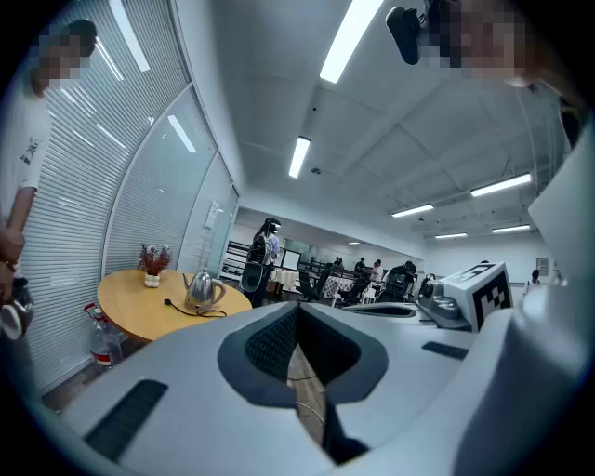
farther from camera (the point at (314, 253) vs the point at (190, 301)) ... the point at (314, 253)
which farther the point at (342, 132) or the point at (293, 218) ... the point at (293, 218)
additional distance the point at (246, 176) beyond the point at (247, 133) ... 110 cm
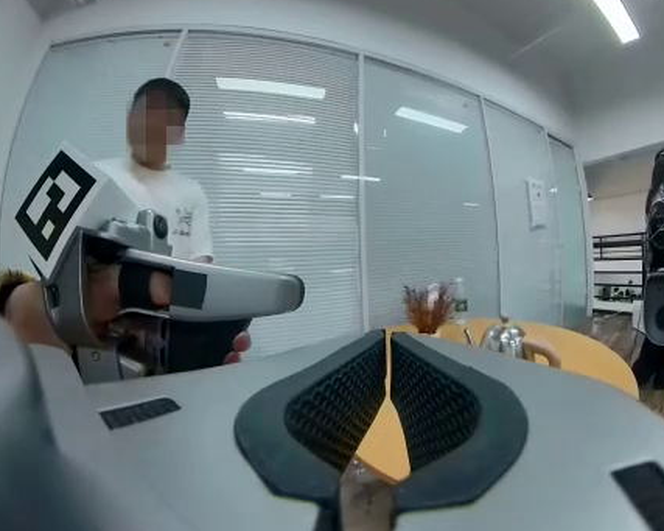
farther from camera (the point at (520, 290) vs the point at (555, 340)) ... the point at (520, 290)
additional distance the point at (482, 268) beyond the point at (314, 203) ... 28 cm
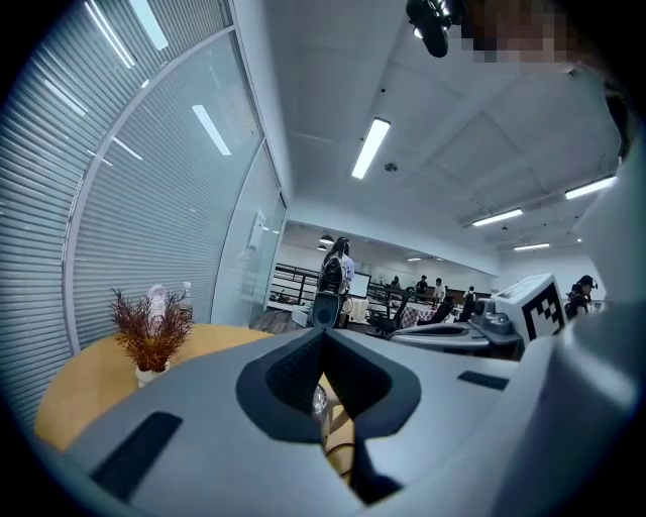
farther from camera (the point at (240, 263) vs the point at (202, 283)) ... the point at (240, 263)
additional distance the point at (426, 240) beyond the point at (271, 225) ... 131 cm
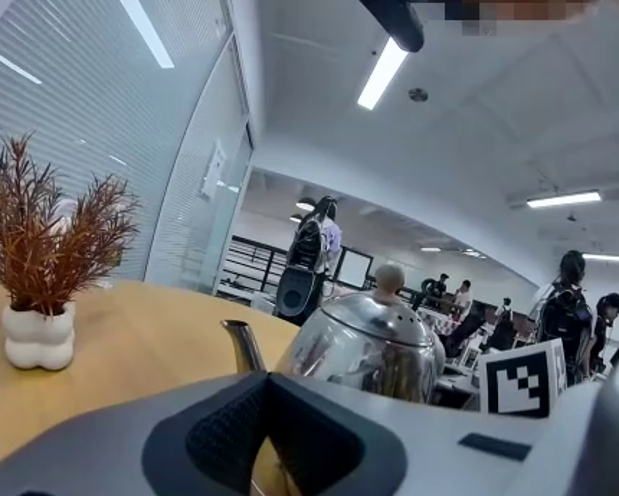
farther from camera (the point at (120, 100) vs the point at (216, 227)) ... the point at (216, 227)
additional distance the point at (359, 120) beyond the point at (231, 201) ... 80 cm
